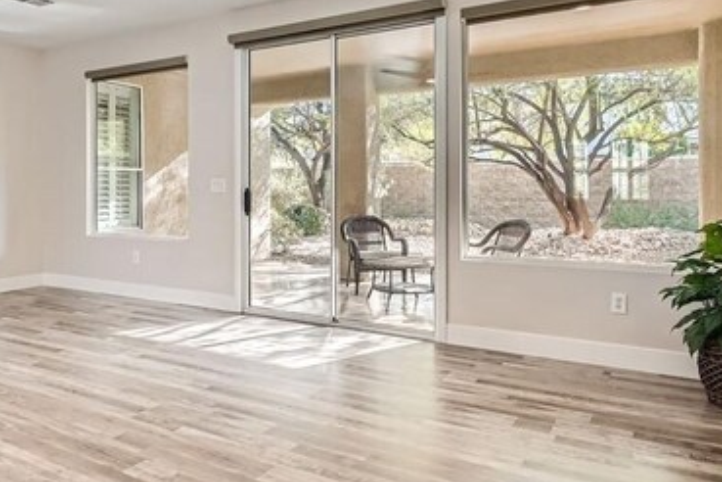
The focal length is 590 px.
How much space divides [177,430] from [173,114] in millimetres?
3962

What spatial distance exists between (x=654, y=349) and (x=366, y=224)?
83.4 inches

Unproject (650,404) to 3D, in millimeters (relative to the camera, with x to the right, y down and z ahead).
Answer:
(1463, 820, 3247)

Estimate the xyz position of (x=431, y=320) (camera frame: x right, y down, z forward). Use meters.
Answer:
(0.52, 0.59, 4.60)

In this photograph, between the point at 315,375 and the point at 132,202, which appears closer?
the point at 315,375

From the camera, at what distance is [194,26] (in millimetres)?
5315

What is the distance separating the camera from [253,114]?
5135 mm

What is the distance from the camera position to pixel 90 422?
2794 mm

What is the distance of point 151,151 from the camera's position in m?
6.27

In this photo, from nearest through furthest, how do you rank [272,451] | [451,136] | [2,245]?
[272,451]
[451,136]
[2,245]

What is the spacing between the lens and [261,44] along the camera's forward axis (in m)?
4.99

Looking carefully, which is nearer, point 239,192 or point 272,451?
point 272,451

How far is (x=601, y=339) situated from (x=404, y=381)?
1318mm

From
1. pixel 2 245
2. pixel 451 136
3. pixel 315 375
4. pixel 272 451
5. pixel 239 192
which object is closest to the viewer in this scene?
pixel 272 451

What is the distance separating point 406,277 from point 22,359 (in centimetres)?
277

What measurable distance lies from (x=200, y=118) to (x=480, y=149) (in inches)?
103

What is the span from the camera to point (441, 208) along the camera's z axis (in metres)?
4.32

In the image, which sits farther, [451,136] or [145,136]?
[145,136]

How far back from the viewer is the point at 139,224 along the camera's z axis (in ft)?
20.5

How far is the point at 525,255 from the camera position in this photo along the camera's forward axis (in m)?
4.21

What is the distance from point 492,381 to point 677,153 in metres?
1.82

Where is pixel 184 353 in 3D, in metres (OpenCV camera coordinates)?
(-1.20, 0.75, 3.96)

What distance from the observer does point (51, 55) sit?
6267mm
